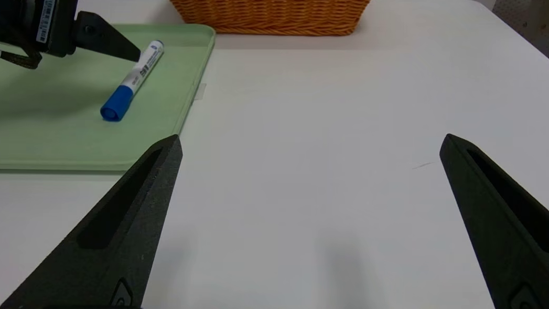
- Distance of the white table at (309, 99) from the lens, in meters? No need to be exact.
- Close to 0.34 m.
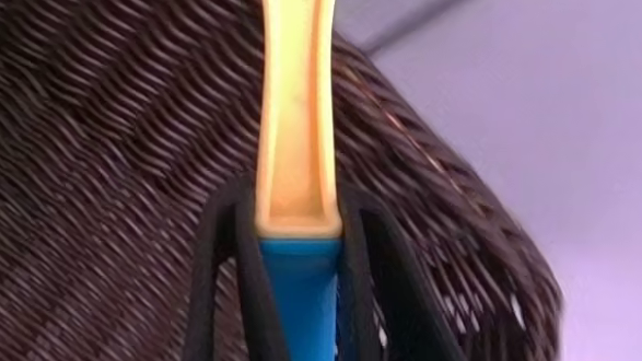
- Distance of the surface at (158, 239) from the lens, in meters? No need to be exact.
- Close to 0.28 m.
